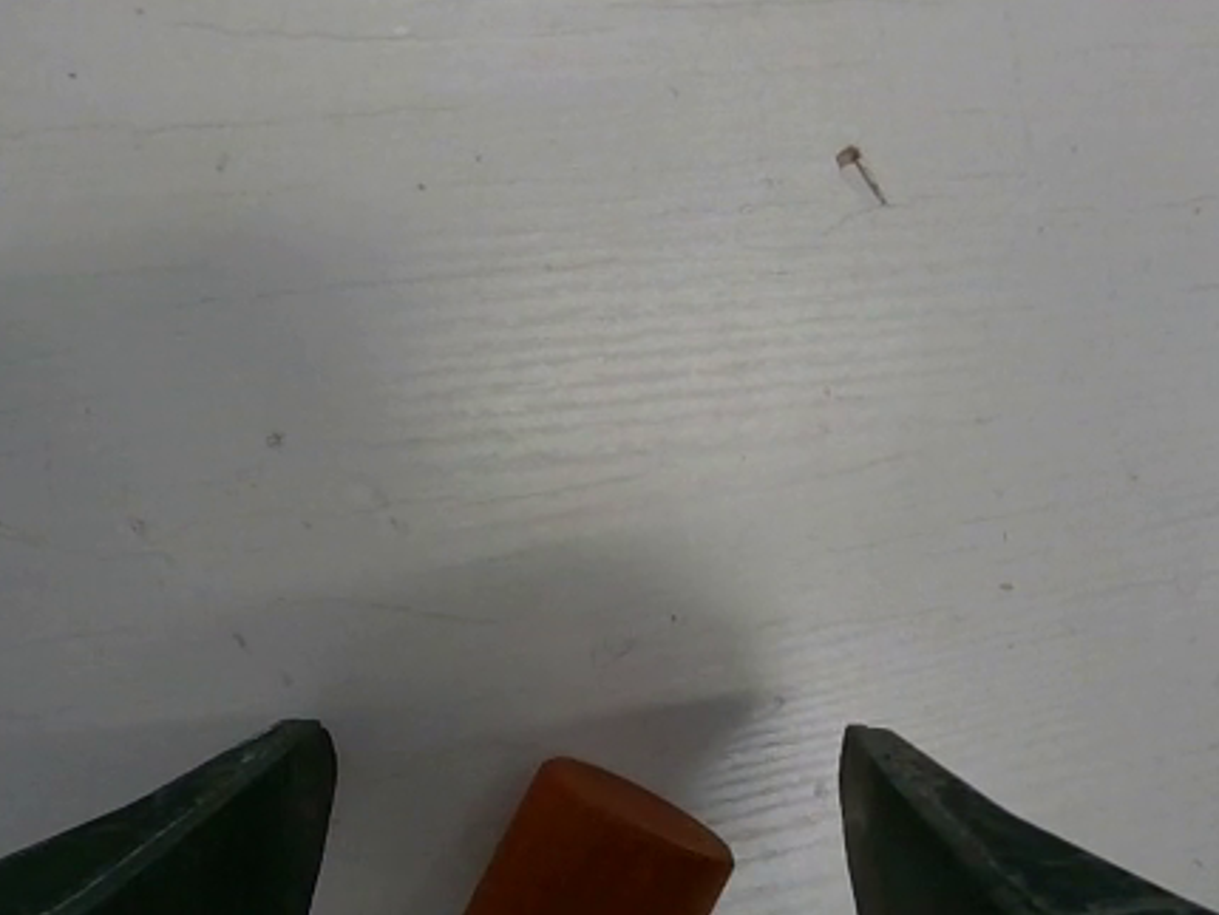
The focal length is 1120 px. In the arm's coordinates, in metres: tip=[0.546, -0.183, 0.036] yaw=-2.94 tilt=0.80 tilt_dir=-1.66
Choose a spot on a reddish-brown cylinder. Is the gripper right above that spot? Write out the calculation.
Reddish-brown cylinder: at (593, 899)
Where the gripper would land: (560, 731)
Error right in the image: about 0.000 m
Error up in the image: about -0.017 m
Image right, in the arm's axes = (cos(yaw), sin(yaw)) = (cos(-2.94), sin(-2.94)) = (-0.980, -0.200)
Image up, in the arm's axes = (-sin(yaw), cos(yaw)) = (0.200, -0.980)
Move = error right * image right + error up * image up = 0.000 * (-0.980, -0.200) + (-0.017) * (0.200, -0.980) = (-0.003, 0.017) m
Goal = tip + move = (0.546, -0.183) + (-0.003, 0.017) = (0.543, -0.166) m
Distance to move = sqrt((-0.003)^2 + 0.017^2) = 0.017 m
Lined up (within 0.02 m)? 0.017 < 0.02, so yes
